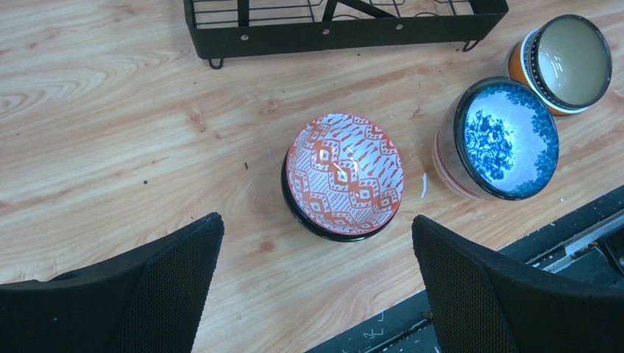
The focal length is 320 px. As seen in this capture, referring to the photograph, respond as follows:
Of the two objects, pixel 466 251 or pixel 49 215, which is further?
pixel 49 215

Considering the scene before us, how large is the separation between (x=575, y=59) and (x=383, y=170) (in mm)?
290

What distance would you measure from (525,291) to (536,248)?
42.2cm

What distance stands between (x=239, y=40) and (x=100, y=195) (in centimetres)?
22.7

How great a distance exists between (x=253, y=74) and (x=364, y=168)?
192mm

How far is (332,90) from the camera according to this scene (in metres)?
0.420

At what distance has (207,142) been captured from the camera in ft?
1.219

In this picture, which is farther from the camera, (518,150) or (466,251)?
(518,150)

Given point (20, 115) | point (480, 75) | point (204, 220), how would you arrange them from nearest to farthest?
1. point (204, 220)
2. point (20, 115)
3. point (480, 75)

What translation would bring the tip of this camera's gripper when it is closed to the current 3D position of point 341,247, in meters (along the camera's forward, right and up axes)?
(0.214, 0.027, -0.059)

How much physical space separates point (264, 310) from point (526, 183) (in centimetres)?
30.5

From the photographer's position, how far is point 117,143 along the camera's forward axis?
0.354 meters

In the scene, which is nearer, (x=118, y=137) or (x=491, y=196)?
(x=491, y=196)

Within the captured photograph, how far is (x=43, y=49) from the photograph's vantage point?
0.370m

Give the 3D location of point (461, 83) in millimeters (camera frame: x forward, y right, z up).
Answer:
(459, 210, 140)

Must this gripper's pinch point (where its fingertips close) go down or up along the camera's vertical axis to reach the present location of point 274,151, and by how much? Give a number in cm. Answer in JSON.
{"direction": "up", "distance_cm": 5.2}

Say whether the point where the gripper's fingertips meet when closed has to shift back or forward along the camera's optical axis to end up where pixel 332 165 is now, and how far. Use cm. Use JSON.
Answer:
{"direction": "forward", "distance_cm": 19.3}

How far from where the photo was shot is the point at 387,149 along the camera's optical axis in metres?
0.322

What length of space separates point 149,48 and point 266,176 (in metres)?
0.221

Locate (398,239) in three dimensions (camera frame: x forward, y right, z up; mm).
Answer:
(376, 96, -71)

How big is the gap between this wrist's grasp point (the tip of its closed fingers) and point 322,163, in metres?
0.192

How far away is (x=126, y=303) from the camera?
77 mm

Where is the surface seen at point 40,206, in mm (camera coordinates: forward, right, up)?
(323, -285, -27)

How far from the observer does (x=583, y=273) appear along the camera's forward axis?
40.4cm

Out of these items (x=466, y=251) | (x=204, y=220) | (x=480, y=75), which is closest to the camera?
(x=466, y=251)

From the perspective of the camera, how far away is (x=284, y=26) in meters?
0.350

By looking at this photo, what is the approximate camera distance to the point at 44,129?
345 mm
